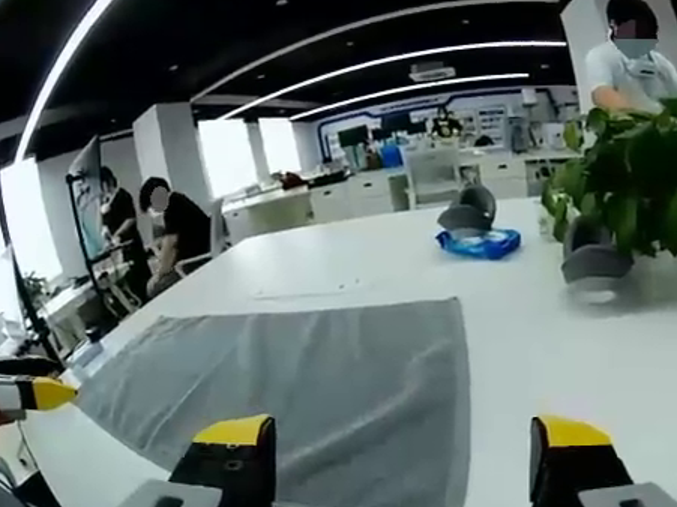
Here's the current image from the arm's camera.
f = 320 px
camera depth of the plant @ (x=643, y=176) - 10 inches.
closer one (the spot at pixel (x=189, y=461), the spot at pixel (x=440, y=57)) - The spot at pixel (x=189, y=461).
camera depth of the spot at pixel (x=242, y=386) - 15 inches.
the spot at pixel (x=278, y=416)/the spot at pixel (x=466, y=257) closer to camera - The spot at pixel (x=278, y=416).
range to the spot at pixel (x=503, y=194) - 94 inches.
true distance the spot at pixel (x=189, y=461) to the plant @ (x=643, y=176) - 20 inches.
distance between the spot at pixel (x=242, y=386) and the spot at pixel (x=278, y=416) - 4 inches.
